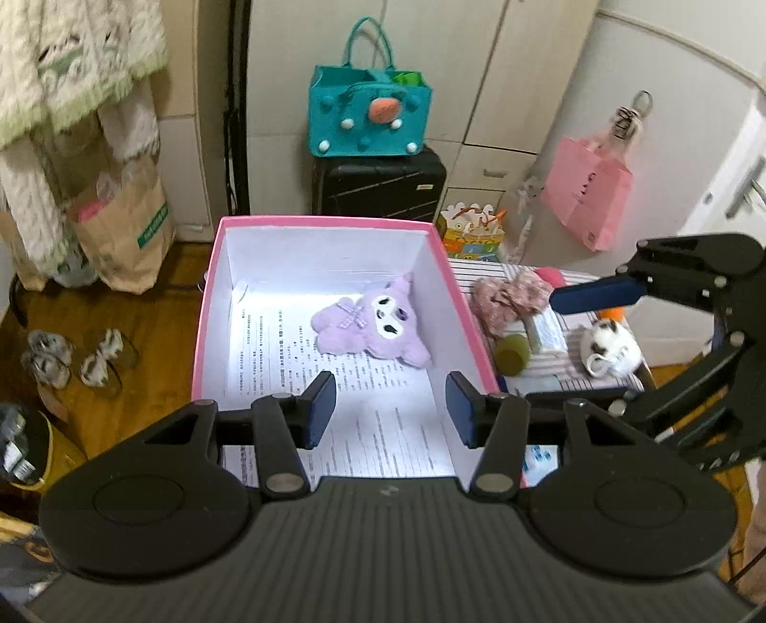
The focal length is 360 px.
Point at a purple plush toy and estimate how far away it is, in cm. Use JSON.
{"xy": [381, 325], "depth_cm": 34.4}
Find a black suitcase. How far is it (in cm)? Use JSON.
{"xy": [397, 187], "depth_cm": 92.2}
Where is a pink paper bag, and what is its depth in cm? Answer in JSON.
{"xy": [589, 182], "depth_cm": 91.4}
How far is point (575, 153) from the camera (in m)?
0.942
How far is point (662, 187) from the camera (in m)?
0.708
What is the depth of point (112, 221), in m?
0.724
